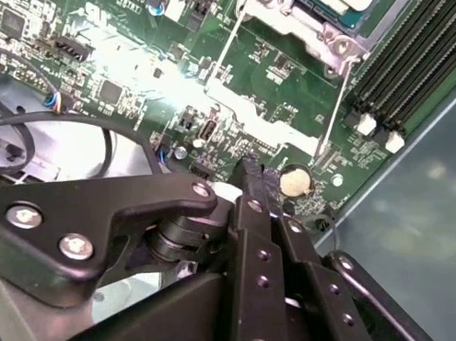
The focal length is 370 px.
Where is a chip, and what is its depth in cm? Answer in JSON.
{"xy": [10, 23], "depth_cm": 19.0}
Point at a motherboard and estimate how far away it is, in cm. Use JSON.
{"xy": [315, 83], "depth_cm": 20.1}
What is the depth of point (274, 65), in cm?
19.7
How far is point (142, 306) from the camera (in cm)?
7.1
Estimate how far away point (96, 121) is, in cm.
21.1
